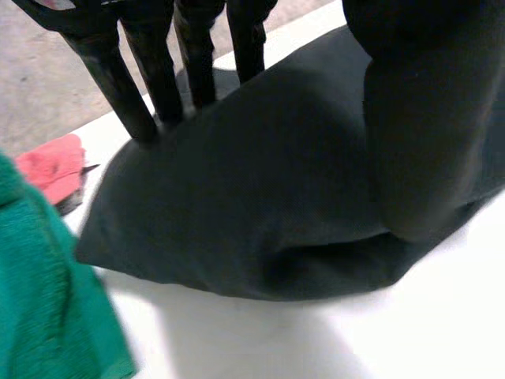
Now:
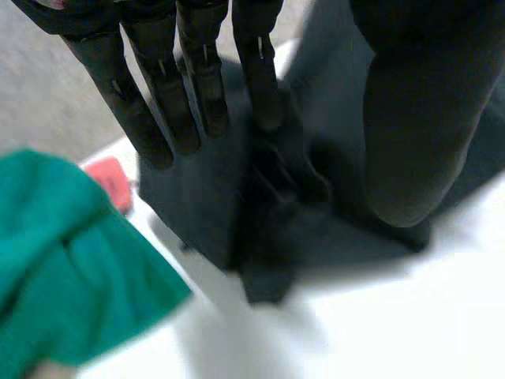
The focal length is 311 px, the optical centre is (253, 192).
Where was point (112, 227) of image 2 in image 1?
[12, 227]
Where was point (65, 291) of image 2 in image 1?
out of view
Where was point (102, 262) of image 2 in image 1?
out of view
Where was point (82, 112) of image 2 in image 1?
[45, 81]
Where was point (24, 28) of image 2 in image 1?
out of view
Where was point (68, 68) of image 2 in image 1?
[25, 20]
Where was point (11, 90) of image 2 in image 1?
out of view
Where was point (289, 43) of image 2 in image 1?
[306, 17]
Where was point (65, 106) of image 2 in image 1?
[22, 72]
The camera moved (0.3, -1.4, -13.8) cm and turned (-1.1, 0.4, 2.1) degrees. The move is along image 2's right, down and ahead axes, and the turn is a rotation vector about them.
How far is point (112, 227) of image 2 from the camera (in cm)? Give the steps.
Same point in image 1: (12, 227)
Lens distortion: small
Corrected for the turn = (12, 227) rotated by (1.1, -0.4, -2.1) degrees = (10, 230)
Disparity in x = 10 − 112 = -102 px
Pixels from centre = 10 − 253 = -243 px
Depth = (focal length × move right − pixels from centre × move ahead) ÷ disparity = (311 × 0.3 − (-243) × (-13.8)) ÷ (-102) = (93.3 − 3353.4) ÷ (-102) = -3260.1 ÷ (-102) = 32.0 cm
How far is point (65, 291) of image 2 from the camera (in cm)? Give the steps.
Same point in image 1: out of view, so can't triangulate
Depth by eye ≈ 26.6 cm
